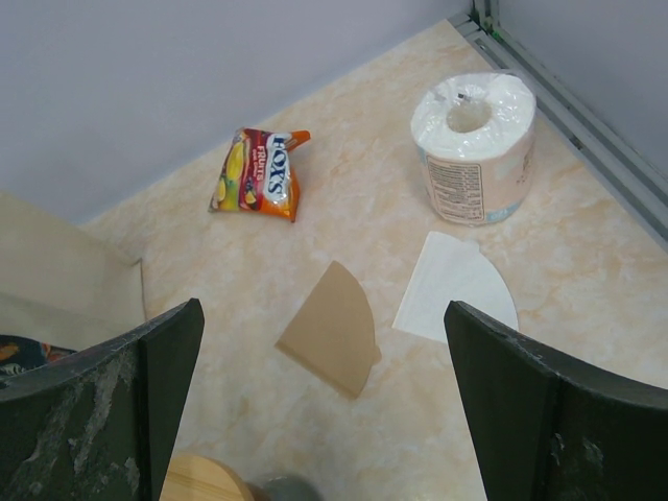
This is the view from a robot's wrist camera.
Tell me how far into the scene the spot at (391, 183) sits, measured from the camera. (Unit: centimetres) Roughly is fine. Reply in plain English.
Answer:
From the viewpoint of this photo, the spot at (391, 183) is 50 cm away.
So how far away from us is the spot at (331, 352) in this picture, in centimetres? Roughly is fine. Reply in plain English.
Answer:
From where the picture was taken, the spot at (331, 352) is about 43 cm away.
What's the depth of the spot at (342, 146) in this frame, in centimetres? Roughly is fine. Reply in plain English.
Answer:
The spot at (342, 146) sits 56 cm from the camera.
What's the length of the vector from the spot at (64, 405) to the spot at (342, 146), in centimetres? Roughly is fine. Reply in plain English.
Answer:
Going straight from the spot at (64, 405) to the spot at (342, 146) covers 52 cm.
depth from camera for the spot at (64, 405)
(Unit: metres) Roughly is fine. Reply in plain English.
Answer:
The spot at (64, 405) has a depth from the camera of 0.07 m.
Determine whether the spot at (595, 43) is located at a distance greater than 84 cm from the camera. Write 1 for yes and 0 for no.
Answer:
0
